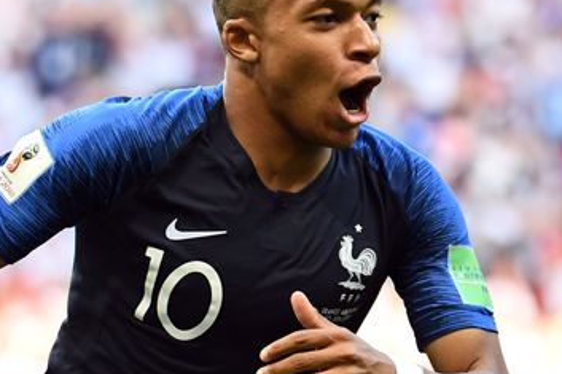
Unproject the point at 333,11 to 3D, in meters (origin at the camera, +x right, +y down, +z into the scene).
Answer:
(0.12, -0.41, 10.06)

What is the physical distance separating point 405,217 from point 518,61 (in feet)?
130

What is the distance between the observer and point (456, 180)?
4740 cm

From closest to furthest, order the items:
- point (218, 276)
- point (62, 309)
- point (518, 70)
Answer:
point (218, 276), point (62, 309), point (518, 70)

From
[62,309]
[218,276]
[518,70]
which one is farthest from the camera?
[518,70]

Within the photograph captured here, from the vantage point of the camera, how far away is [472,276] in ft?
35.3

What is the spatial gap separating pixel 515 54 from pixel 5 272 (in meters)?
9.95

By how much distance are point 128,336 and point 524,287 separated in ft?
113

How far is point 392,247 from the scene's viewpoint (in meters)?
10.7

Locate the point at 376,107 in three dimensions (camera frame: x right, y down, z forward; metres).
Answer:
(1.08, -0.90, 48.61)

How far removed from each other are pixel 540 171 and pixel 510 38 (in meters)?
3.12

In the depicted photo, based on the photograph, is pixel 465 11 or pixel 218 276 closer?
pixel 218 276

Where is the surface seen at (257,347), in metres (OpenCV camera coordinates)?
(-0.06, 0.38, 10.15)

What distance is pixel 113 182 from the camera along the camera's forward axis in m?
10.1

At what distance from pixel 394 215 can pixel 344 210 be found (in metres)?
0.21

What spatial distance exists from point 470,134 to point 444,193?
1482 inches

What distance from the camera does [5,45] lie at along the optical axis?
1890 inches

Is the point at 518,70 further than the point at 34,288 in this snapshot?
Yes

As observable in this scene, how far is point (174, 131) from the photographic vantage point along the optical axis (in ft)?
33.8

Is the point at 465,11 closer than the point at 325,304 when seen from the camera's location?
No

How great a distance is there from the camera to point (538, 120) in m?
49.1

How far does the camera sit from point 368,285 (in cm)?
1049

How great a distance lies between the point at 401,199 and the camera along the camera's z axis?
10.6 meters
